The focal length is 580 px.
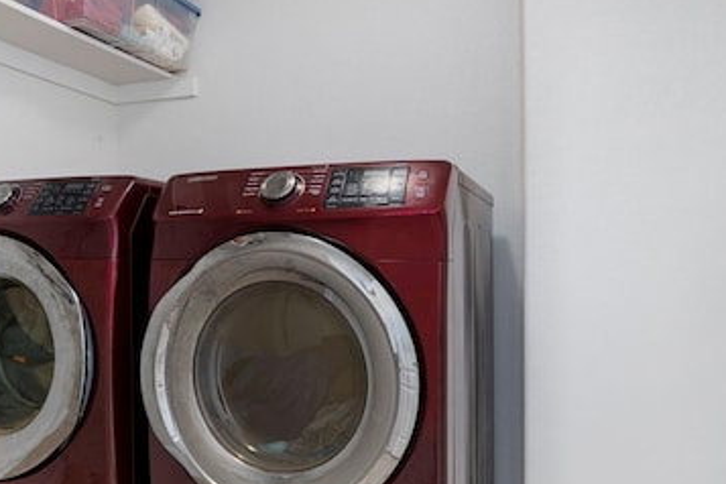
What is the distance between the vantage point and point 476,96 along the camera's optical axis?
6.42 feet

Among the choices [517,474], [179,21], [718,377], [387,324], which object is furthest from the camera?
[179,21]

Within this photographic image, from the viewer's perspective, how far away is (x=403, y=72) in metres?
2.04

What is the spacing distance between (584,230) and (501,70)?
656mm

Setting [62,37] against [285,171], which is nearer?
[285,171]

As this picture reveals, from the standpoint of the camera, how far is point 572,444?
60.0 inches

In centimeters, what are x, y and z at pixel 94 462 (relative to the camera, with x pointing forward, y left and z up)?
(125, 61, -50)

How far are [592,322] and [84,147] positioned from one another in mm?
1901

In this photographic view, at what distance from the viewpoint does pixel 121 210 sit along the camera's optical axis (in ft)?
4.36

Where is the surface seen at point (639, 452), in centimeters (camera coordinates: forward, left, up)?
(148, -70, -54)

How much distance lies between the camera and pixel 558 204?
1.58 m

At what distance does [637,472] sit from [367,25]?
5.33ft

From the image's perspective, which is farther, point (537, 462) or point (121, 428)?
point (537, 462)

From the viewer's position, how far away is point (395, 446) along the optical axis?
3.52 feet

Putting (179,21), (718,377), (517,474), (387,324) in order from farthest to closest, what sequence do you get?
1. (179,21)
2. (517,474)
3. (718,377)
4. (387,324)

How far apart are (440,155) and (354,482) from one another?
1.19m

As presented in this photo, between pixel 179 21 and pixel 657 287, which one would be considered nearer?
pixel 657 287

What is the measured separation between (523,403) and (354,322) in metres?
0.76

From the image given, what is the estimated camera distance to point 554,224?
158 centimetres

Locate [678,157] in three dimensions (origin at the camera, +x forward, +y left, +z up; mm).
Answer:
(1501, -770, 201)

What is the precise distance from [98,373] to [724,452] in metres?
1.50

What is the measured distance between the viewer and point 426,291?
1.10 meters

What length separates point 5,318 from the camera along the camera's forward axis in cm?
145
